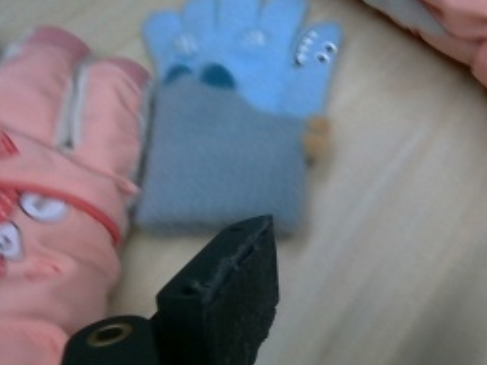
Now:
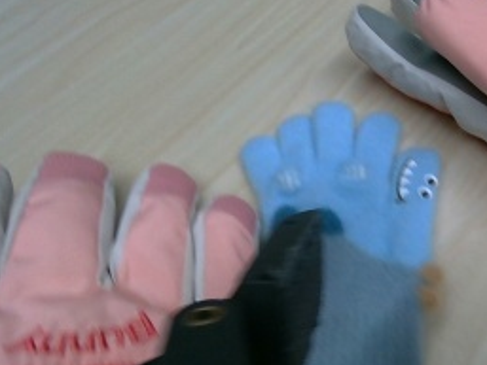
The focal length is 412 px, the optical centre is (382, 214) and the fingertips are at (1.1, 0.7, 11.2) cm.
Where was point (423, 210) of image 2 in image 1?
[318, 73]
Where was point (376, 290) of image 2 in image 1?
[262, 137]
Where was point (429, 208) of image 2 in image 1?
[325, 72]
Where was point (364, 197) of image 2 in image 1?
[261, 60]
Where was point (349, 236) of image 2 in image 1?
[240, 92]
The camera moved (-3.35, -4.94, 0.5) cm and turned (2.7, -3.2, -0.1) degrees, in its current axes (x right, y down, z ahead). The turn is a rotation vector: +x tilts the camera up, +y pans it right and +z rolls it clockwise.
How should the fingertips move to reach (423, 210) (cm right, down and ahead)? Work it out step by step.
In image 1: (318, 73)
Lens distortion: small
Without the rotation = (318, 73) rotated by (-2.7, 3.2, 0.1) degrees = (342, 95)
Shift in y = 95 - 210 = -115 px
Pixels from centre = 95 - 214 = -119 px
Depth = (focal length * move down - pixels from centre * move ahead) / shift = (412 * (-4.94) - (-119) * 0.5) / (-115) = (-2035.28 - (-59.5)) / (-115) = -1975.78 / (-115) = 17.2 cm
Right of the camera = (x - centre x) * depth / focal length = (423 - 382) * 17.2 / 412 = 1.7 cm
Down from the camera = (y - centre y) * depth / focal length = (210 - 214) * 17.2 / 412 = -0.2 cm
From the fingertips = (right, down, depth) - fingertips = (1.7, -0.2, 17.2) - (1.1, 0.7, 11.2) = (0.6, -0.9, 6.0) cm
Between the fingers? no
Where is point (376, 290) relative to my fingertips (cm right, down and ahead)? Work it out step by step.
In image 1: (262, 137)
Lens distortion: small
Without the rotation = (262, 137) rotated by (-2.7, 3.2, 0.1) degrees = (288, 158)
Shift in y = 158 - 290 = -132 px
Pixels from centre = 158 - 214 = -56 px
Depth = (focal length * move down - pixels from centre * move ahead) / shift = (412 * (-4.94) - (-56) * 0.5) / (-132) = (-2035.28 - (-28)) / (-132) = -2007.28 / (-132) = 15.2 cm
Right of the camera = (x - centre x) * depth / focal length = (376 - 382) * 15.2 / 412 = -0.2 cm
Down from the camera = (y - centre y) * depth / focal length = (290 - 214) * 15.2 / 412 = 2.8 cm
From the fingertips = (right, down, depth) - fingertips = (-0.2, 2.8, 15.2) - (1.1, 0.7, 11.2) = (-1.3, 2.1, 4.0) cm
Between the fingers? no
